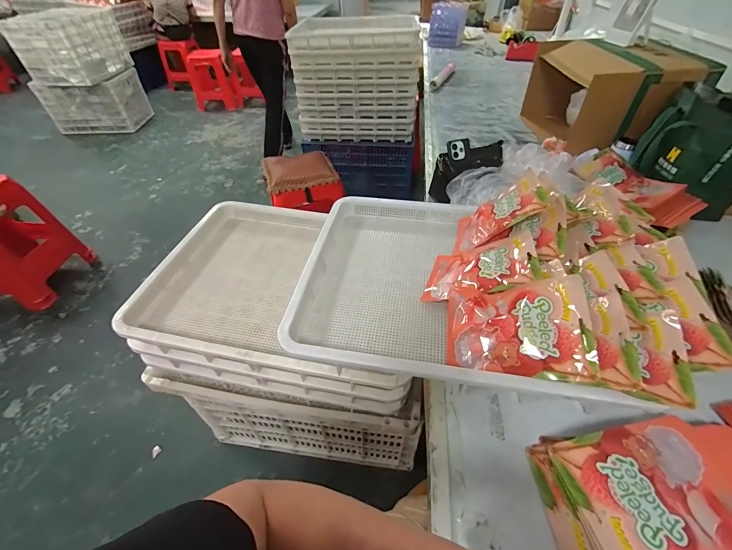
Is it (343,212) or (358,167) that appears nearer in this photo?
(343,212)

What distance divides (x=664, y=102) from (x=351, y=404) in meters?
1.326

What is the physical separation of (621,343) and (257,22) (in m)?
2.676

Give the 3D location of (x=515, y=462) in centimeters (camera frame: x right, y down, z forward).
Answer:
(22.0, 27.6, 47.6)

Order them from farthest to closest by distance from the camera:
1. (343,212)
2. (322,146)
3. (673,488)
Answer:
1. (322,146)
2. (343,212)
3. (673,488)

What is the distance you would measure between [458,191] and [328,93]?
128.9 cm

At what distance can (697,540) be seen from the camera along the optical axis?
1.263 ft

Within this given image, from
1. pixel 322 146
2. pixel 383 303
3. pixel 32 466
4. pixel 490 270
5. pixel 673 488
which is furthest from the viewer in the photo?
pixel 322 146

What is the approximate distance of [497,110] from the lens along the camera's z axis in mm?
1649

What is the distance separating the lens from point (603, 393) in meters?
0.475

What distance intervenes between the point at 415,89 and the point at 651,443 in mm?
1846

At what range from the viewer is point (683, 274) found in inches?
22.96

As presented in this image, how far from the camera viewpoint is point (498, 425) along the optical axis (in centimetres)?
51.5

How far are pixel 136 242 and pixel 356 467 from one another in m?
1.929

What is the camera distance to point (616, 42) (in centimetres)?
119.3

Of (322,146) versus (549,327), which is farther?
(322,146)

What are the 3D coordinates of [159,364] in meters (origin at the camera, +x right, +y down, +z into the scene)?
(-0.472, 0.204, 0.740)

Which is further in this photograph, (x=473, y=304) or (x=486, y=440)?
(x=473, y=304)

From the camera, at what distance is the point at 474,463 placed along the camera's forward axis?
47.6cm

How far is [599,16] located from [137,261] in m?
3.123

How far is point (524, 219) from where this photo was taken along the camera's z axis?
2.166 feet

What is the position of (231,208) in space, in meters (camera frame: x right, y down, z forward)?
(-0.420, -0.207, 1.011)

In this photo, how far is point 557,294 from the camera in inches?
20.23
